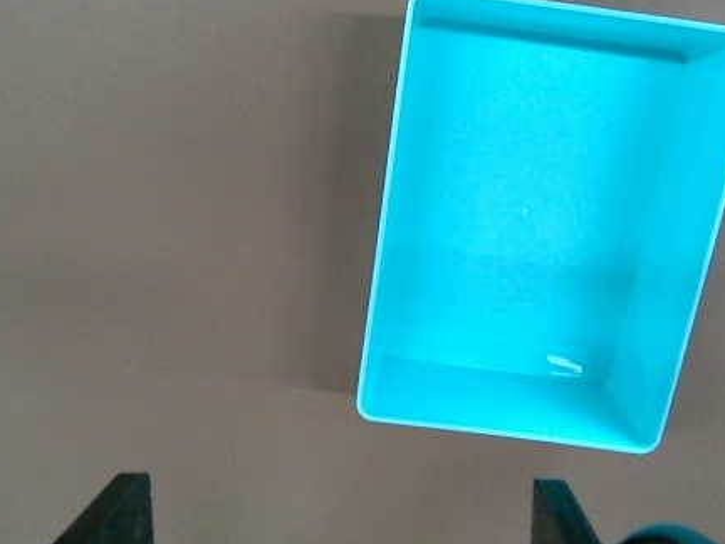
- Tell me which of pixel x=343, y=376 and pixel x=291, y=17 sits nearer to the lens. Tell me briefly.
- Going with pixel x=291, y=17.
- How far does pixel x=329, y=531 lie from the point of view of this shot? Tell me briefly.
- Roughly 26.2 inches.
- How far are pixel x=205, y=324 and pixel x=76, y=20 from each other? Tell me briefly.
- 11.0 inches or so.
